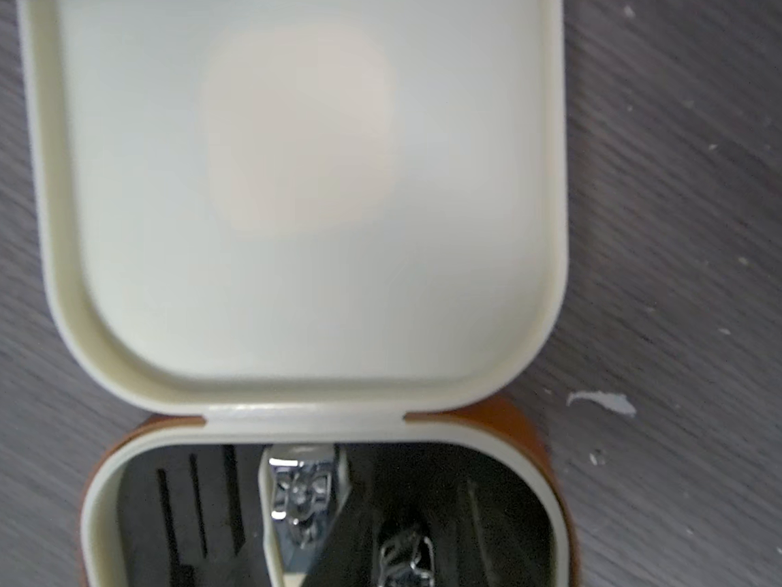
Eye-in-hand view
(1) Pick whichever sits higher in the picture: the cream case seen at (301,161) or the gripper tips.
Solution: the cream case seen at (301,161)
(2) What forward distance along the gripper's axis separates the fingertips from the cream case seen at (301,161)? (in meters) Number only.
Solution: 0.026
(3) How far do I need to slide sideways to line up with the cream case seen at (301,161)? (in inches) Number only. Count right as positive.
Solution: -1.1
